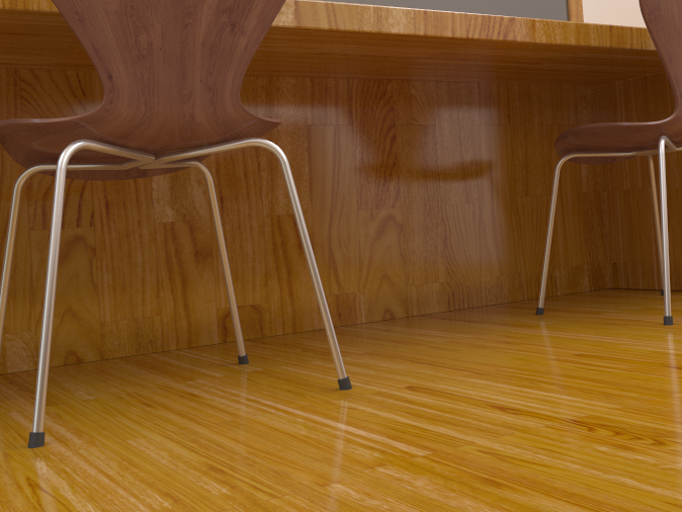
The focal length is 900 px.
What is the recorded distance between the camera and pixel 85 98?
175 cm

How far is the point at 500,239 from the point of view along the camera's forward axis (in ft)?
7.36

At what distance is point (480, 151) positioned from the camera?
7.27 feet

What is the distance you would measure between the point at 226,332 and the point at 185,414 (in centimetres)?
71

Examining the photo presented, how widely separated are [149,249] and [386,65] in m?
0.62

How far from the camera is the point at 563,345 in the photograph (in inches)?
59.0

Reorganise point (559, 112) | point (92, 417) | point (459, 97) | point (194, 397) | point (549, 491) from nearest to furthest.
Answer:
point (549, 491) → point (92, 417) → point (194, 397) → point (459, 97) → point (559, 112)

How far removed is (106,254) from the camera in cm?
177

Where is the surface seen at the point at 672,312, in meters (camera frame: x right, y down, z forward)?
(0.68, 0.12, 1.82)

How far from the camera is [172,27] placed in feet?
3.81

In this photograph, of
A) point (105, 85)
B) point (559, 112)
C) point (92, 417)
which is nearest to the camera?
point (105, 85)

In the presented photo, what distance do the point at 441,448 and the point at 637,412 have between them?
0.80 ft

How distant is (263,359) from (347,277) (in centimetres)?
47

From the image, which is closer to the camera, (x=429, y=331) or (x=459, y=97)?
(x=429, y=331)

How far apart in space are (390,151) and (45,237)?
0.79 metres

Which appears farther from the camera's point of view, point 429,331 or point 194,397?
point 429,331

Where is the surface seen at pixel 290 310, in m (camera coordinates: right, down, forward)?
(-0.11, 0.12, 1.96)

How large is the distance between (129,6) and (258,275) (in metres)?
0.88

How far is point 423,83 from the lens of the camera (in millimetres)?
2133

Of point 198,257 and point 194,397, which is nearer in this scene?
point 194,397

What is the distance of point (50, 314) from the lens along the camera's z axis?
109 cm

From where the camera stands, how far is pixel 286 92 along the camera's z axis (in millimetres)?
1959

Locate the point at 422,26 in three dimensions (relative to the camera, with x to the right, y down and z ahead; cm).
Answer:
(15, -41, 159)
